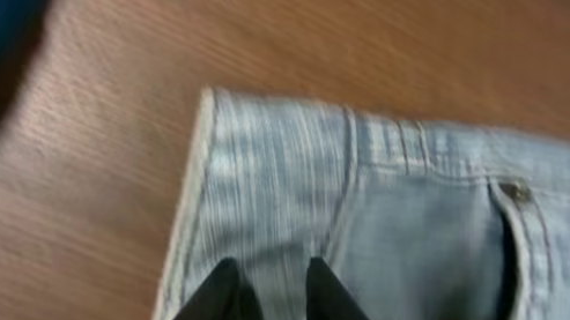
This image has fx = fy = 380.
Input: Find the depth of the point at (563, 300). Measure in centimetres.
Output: 14.0 cm
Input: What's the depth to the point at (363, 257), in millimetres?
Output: 125 mm
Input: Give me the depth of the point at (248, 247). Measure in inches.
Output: 4.5 in
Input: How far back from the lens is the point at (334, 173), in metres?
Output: 0.123 m
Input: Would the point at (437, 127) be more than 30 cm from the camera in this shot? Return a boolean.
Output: false
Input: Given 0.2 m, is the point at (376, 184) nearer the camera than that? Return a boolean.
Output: true
